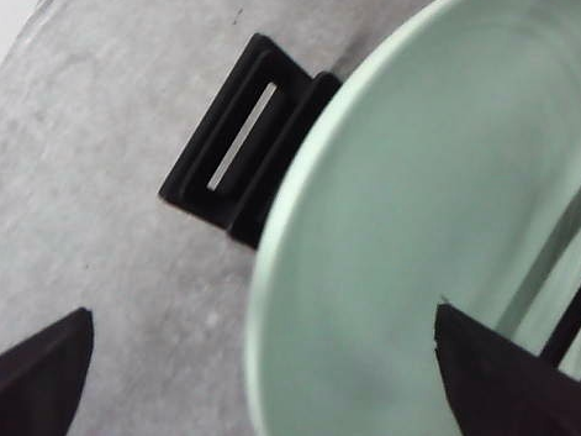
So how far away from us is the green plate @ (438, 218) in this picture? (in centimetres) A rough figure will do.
approx. 20 centimetres

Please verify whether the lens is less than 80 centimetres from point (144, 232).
yes

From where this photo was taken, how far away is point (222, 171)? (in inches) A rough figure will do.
approx. 14 inches

